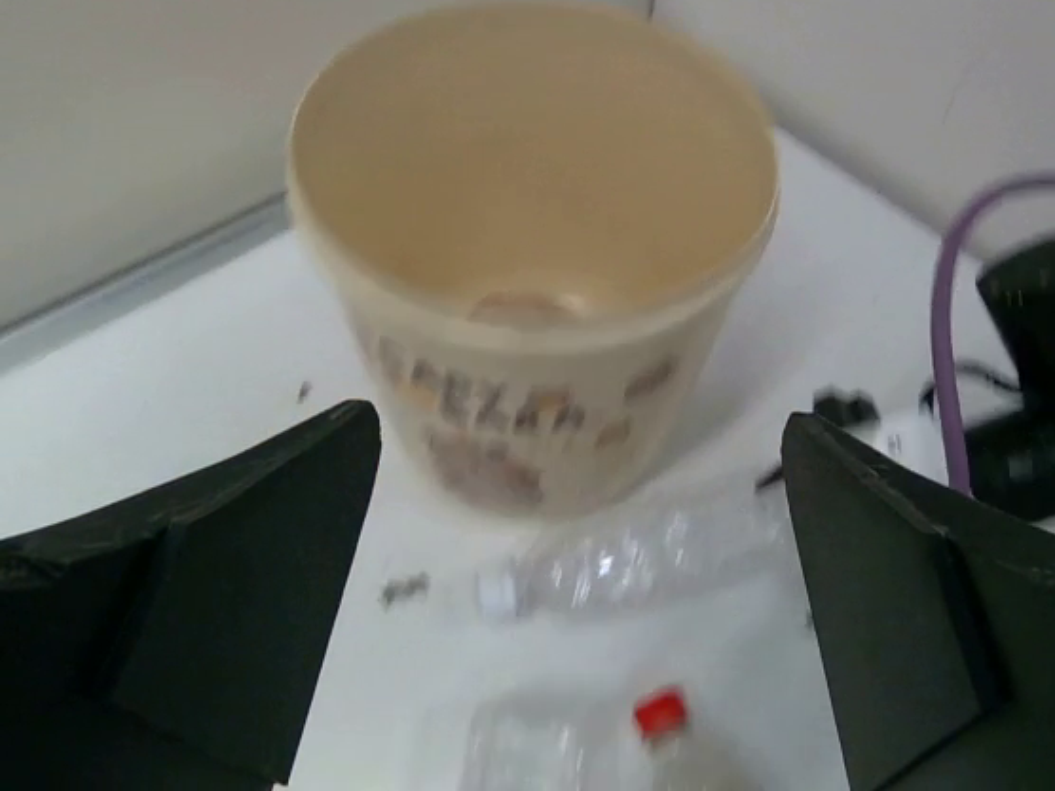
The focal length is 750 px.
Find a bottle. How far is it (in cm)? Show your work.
Position in the image: (634, 558)
Edges: (624, 511), (642, 608)
Size in the image = sqrt((642 - 624)^2 + (608 - 511)^2) = 99 px
Real size: about 6.3 cm
Depth = focal length * real size / size in the image = 750 * 6.3 / 99 = 47.7 cm
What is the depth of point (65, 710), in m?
0.07
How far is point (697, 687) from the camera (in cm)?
43.9
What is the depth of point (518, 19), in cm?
43.8
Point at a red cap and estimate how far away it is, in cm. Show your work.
Position in the image: (659, 714)
Edges: (637, 721), (683, 705)
Size in the image = sqrt((683 - 637)^2 + (721 - 705)^2) = 49 px
Real size: about 2.8 cm
Depth = focal length * real size / size in the image = 750 * 2.8 / 49 = 42.9 cm
